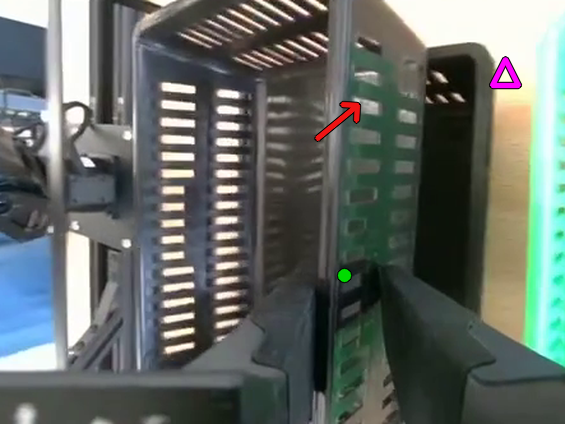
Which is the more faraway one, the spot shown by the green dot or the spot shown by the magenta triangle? The spot shown by the magenta triangle.
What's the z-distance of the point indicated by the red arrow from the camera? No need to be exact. 92 millimeters.
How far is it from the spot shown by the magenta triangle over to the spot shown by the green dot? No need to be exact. 184 millimeters.
